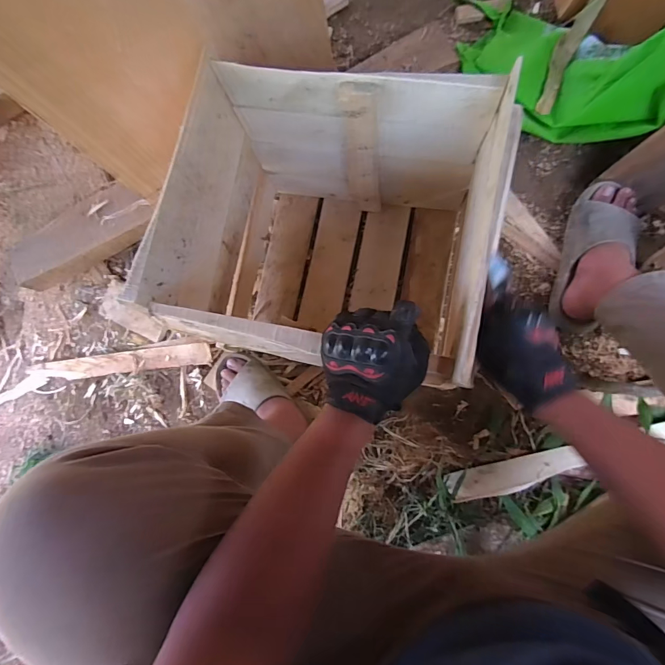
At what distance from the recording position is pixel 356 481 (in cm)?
72.8

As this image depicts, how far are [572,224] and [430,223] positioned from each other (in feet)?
0.90

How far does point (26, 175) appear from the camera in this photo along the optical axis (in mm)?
1059

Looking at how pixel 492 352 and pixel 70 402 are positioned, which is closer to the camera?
pixel 492 352

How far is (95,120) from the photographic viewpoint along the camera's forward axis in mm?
608

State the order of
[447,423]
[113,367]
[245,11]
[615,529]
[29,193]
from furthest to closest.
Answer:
[29,193], [113,367], [447,423], [245,11], [615,529]

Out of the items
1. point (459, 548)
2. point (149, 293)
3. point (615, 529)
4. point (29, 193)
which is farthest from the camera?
point (29, 193)

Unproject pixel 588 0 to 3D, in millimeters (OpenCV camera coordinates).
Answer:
(515, -668, 808)

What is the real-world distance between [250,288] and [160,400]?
1.053 feet

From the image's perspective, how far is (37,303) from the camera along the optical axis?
1.01 m

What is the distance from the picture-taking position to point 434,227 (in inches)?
32.92

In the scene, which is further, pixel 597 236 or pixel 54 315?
pixel 54 315

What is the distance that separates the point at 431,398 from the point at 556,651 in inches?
20.77

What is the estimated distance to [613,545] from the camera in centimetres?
41.4

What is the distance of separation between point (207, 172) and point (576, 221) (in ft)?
2.27

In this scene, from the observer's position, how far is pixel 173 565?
33.6 cm

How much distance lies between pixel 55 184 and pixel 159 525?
1.01 meters

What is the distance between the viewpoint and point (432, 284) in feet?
2.69

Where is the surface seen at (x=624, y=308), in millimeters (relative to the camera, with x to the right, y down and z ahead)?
(457, -38, 628)

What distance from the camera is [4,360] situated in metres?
1.11

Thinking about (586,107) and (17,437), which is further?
(17,437)

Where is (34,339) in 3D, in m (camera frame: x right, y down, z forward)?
(-0.762, 0.017, 1.026)

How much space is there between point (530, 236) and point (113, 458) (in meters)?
0.83
